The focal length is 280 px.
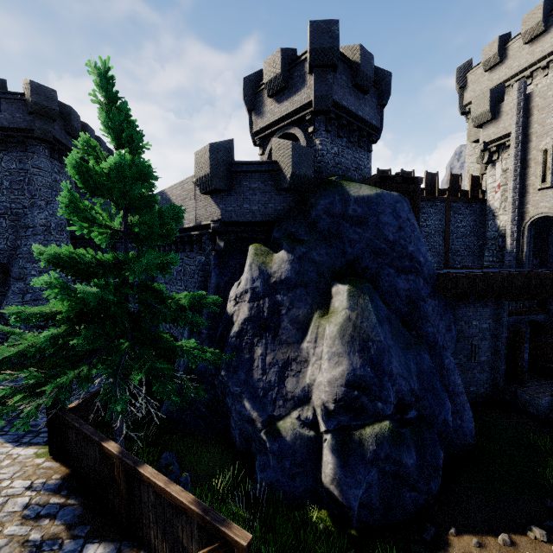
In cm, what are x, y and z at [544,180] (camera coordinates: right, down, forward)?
(1531, -550, 1578)

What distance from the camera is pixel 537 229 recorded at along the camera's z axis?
17.8 meters

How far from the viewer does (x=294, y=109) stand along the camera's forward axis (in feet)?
46.2

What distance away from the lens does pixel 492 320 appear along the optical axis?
12.5 meters

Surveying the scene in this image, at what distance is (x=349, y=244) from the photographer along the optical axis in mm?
10992

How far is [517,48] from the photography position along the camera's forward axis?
2052 cm

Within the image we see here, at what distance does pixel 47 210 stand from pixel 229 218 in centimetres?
1421

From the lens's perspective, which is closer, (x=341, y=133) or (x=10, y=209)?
(x=341, y=133)

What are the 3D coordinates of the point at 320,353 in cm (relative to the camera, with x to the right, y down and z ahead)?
(139, 247, 882)

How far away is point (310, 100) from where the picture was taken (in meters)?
13.3

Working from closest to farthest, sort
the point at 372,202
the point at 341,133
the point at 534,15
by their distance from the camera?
the point at 372,202 < the point at 341,133 < the point at 534,15

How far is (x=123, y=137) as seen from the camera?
302 inches

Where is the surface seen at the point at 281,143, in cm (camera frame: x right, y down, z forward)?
(20, -563, 1166)

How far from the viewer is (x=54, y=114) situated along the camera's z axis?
17688 mm

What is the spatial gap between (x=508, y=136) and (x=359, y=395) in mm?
19689

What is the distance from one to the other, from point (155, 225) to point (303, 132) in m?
10.2

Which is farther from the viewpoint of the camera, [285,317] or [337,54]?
[337,54]

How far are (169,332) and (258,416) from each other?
11.8 m

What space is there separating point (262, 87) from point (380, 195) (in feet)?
31.9

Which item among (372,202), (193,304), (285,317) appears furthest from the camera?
(372,202)

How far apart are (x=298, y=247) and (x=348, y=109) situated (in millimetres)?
8710

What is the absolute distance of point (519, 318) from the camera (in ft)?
42.0

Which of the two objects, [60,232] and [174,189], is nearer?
[174,189]
